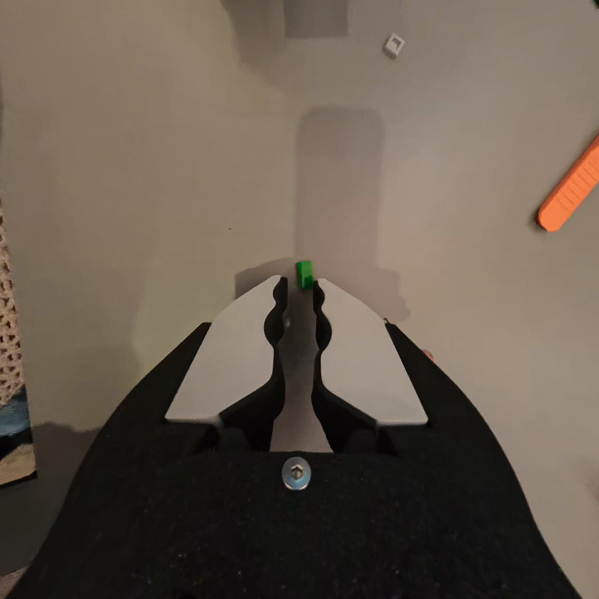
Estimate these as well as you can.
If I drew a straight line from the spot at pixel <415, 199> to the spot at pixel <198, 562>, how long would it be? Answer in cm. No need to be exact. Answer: 17 cm
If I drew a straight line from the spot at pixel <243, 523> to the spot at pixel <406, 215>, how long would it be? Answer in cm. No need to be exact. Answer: 16 cm
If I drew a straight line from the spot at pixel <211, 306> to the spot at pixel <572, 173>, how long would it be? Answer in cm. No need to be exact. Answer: 22 cm
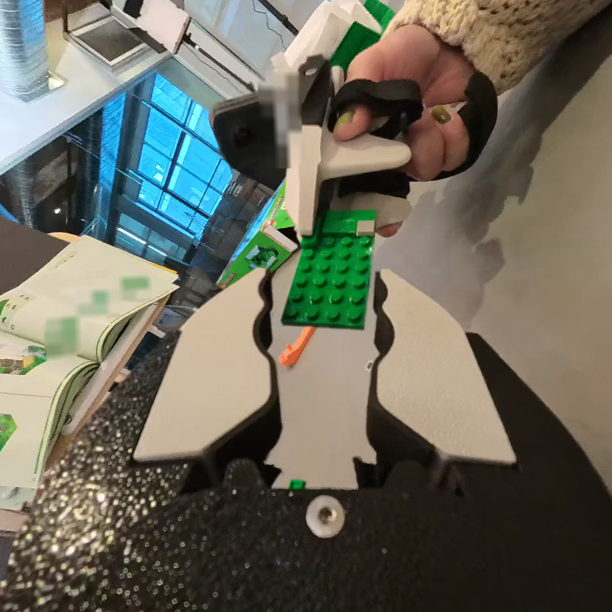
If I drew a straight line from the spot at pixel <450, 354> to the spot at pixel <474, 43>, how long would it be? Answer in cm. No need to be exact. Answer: 20 cm
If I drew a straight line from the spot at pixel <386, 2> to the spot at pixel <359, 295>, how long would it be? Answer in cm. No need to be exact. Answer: 438 cm
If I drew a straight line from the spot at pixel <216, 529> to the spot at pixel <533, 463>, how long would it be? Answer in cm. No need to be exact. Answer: 6 cm
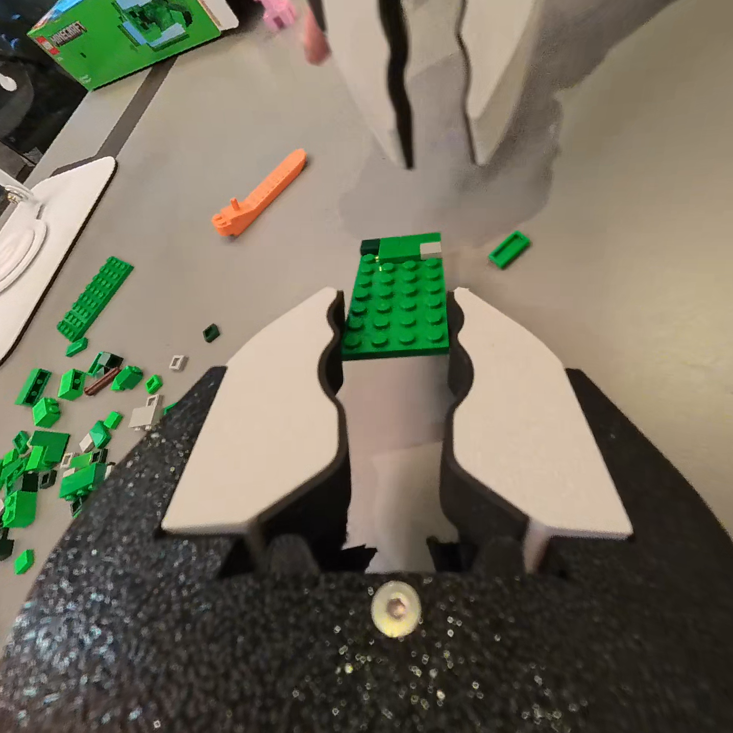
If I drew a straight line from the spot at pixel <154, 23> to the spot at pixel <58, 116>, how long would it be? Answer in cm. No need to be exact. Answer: 297 cm
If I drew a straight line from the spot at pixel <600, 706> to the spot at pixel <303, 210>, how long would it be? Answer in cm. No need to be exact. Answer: 24 cm
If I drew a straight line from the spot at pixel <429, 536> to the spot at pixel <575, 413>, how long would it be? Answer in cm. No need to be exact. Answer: 8 cm
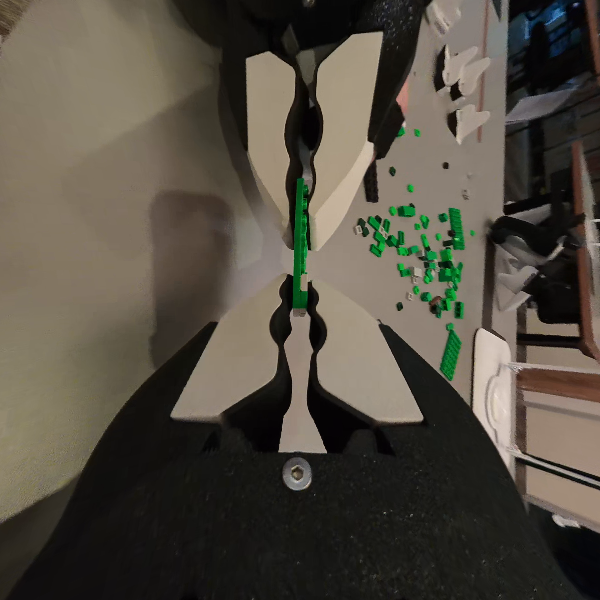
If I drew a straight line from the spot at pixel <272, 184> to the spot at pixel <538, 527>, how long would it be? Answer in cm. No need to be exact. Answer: 430 cm
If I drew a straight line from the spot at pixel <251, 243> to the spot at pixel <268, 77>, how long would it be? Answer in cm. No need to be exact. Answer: 9 cm
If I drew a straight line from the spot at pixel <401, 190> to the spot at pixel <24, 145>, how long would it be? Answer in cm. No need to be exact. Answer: 32 cm
